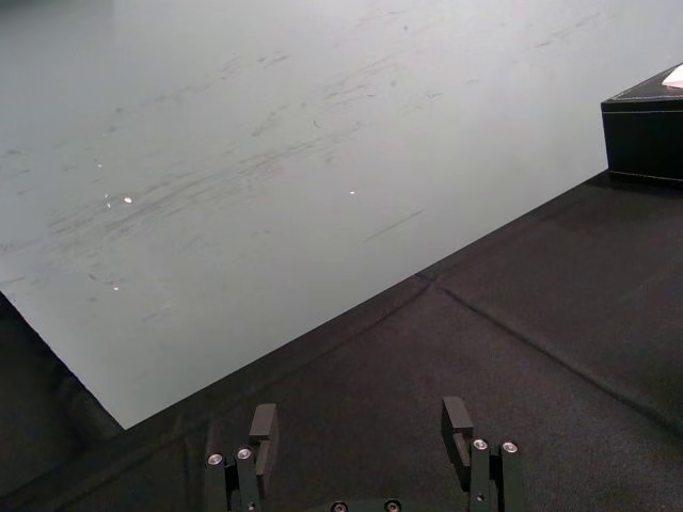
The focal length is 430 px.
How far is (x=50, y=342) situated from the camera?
618mm

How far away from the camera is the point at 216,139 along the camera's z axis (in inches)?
23.79

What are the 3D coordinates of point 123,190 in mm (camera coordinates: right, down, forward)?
(-312, -93, 592)

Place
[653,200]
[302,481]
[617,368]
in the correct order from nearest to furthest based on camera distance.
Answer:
[617,368]
[302,481]
[653,200]

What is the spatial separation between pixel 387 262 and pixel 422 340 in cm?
28.8

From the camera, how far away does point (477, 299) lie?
1.577ft

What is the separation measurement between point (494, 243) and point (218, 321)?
43.7cm

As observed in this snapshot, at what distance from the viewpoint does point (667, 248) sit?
0.38 meters

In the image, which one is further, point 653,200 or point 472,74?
point 472,74

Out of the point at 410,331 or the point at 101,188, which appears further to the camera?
the point at 101,188

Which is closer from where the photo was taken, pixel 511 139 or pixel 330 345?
pixel 330 345

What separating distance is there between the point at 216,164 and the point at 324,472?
0.44 m

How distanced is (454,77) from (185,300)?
554 mm

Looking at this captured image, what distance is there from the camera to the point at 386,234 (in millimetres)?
722

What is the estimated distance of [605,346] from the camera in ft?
1.06

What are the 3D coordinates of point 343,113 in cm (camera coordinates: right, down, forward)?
(-0.3, -21.7, 64.4)

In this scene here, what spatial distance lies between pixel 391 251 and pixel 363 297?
93mm

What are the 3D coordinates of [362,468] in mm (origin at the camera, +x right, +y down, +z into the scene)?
(14, 174, 345)

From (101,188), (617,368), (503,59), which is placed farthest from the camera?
(503,59)

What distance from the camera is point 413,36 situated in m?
0.64

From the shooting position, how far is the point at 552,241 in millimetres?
505

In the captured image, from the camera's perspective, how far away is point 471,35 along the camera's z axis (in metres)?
0.67

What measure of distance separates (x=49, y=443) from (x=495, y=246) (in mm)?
677
